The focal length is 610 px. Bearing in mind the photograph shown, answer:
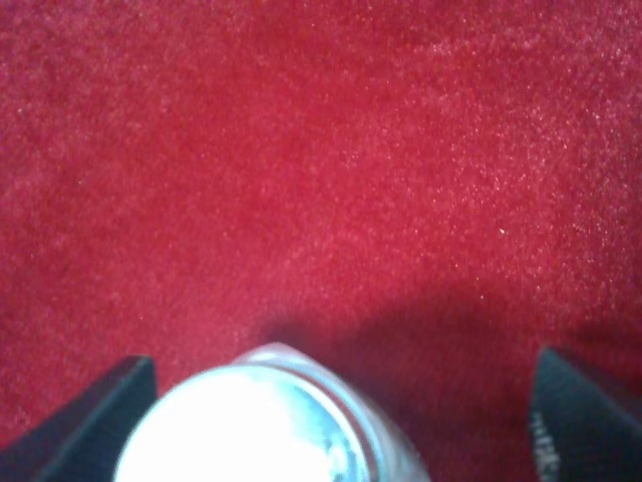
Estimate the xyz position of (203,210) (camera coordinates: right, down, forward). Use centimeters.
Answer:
(-3.2, -0.7, 16.9)

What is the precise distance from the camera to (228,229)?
0.546ft

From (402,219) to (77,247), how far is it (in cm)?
9.0

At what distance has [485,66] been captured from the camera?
0.552ft

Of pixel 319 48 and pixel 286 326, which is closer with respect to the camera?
pixel 286 326

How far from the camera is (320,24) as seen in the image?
180 millimetres

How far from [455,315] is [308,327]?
0.04 m

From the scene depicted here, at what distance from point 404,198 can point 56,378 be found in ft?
0.34

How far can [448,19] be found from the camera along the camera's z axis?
0.17 metres

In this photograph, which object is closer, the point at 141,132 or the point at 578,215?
the point at 578,215

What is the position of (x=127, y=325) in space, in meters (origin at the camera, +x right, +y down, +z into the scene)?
(-0.051, 0.024, 0.163)

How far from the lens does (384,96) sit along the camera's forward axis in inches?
6.71

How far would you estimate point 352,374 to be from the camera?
15.1cm

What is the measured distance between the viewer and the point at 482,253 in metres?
0.15

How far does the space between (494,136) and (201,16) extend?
9.5cm

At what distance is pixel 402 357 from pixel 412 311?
0.46 inches

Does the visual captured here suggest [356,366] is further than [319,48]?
No

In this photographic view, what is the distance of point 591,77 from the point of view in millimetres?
163

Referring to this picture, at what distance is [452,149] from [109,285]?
0.10 metres

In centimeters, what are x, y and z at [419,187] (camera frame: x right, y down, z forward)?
(2.7, -1.3, 16.2)

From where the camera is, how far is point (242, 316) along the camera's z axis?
15.9 centimetres
